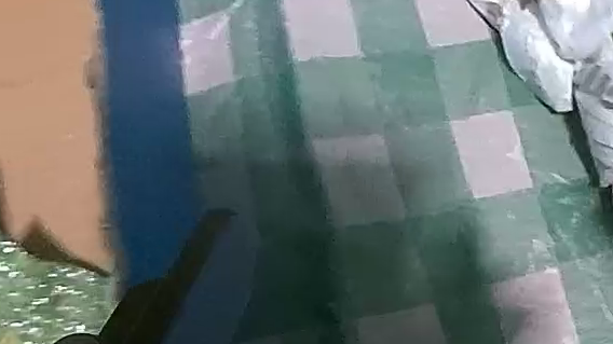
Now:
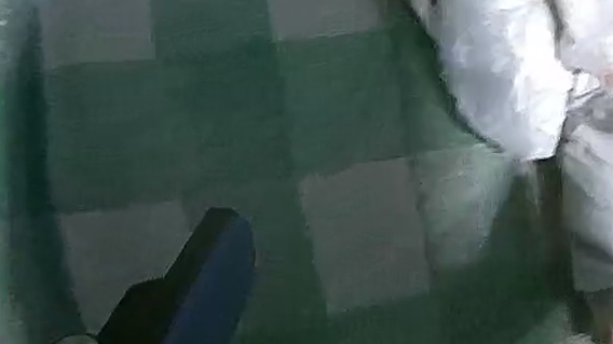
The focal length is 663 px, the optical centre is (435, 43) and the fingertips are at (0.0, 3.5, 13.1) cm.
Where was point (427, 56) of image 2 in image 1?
[505, 59]
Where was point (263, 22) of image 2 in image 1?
[422, 36]
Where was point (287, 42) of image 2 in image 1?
[437, 47]
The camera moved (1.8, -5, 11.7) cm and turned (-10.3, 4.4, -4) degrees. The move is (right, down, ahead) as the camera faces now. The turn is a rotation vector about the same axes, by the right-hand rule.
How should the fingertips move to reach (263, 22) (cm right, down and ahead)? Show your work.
In image 1: (422, 36)
Lens distortion: small
Corrected for the turn = (422, 36) rotated by (10.3, -4.4, 4) degrees = (375, -88)
Parallax in x = 375 − 263 = 112 px
Pixels from centre = 375 − 435 = -60 px
Depth = (focal length × move right − pixels from centre × move ahead) ÷ parallax = (663 × 1.8 − (-60) × 11.7) ÷ 112 = (1193.4 − (-702)) ÷ 112 = 1895.4 ÷ 112 = 16.9 cm
Right of the camera = (x − centre x) × depth ÷ focal length = (263 − 435) × 16.9 ÷ 663 = -4.4 cm
Down from the camera = (y − centre y) × depth ÷ focal length = (22 − 43) × 16.9 ÷ 663 = -0.5 cm
From the fingertips = (right, down, depth) − fingertips = (-4.4, -0.5, 16.9) − (0.0, 3.5, 13.1) = (-4.4, -4.0, 3.8) cm
Between the fingers? no
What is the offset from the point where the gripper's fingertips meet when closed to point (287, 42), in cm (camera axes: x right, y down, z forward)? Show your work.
In image 1: (437, 47)
Lens distortion: small
Corrected for the turn = (437, 47) rotated by (10.3, -4.4, 4) degrees = (389, -75)
Parallax in y = -75 − 42 = -117 px
Pixels from centre = -75 − 43 = -118 px
Depth = (focal length × move down − pixels from centre × move ahead) ÷ parallax = (663 × (-5) − (-118) × 11.7) ÷ (-117) = (-3315 − (-1380.6)) ÷ (-117) = -1934.4 ÷ (-117) = 16.5 cm
Right of the camera = (x − centre x) × depth ÷ focal length = (287 − 435) × 16.5 ÷ 663 = -3.7 cm
Down from the camera = (y − centre y) × depth ÷ focal length = (42 − 43) × 16.5 ÷ 663 = 0.0 cm
From the fingertips = (right, down, depth) − fingertips = (-3.7, 0.0, 16.5) − (0.0, 3.5, 13.1) = (-3.7, -3.5, 3.4) cm
Between the fingers? no
